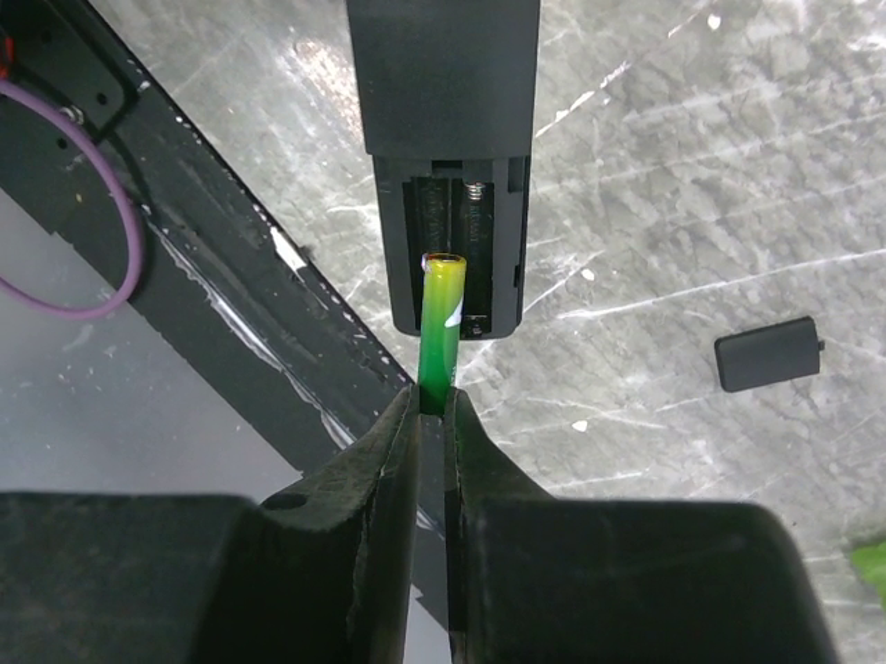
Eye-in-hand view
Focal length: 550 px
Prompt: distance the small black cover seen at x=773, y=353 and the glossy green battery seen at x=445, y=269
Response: 280 mm

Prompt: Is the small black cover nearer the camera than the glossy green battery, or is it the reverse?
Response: The glossy green battery

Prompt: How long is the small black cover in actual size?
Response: 61 mm

